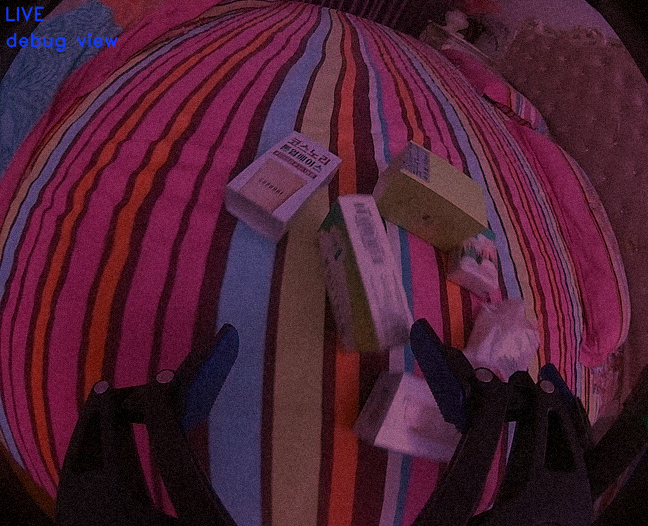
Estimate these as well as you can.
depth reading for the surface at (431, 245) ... 20.9 centimetres.
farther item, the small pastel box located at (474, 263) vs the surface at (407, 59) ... The surface at (407, 59).
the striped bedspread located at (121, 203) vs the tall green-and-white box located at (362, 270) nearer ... The tall green-and-white box.
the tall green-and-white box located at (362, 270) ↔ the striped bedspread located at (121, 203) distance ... 18.8 centimetres.
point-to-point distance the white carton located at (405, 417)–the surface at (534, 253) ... 33.0 centimetres.
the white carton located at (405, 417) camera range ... 11.9 centimetres.
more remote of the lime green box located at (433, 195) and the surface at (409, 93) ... The surface at (409, 93).
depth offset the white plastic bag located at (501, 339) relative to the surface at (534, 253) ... -12.5 centimetres.
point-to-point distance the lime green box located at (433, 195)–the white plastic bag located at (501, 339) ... 12.5 centimetres.
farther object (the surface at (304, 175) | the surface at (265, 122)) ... The surface at (265, 122).
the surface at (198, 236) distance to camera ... 15.6 centimetres.
